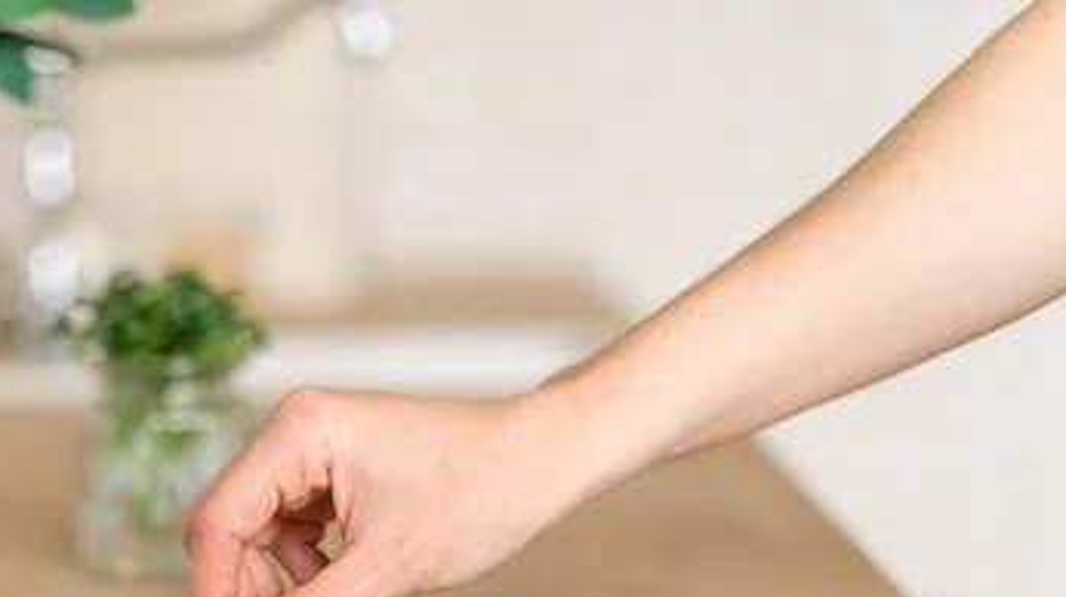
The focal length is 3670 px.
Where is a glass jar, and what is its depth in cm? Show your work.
Pixel: (152, 460)
Edge pixels: (109, 573), (189, 364)
Apparent size = sqrt((189 - 109)**2 + (573 - 364)**2) = 224 px
Physical size ~ 9.9 cm
Depth = focal length * physical size / apparent size = 3670 * 9.9 / 224 = 162.2 cm
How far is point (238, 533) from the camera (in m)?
1.343
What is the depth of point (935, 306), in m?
1.348
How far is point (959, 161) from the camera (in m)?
1.328
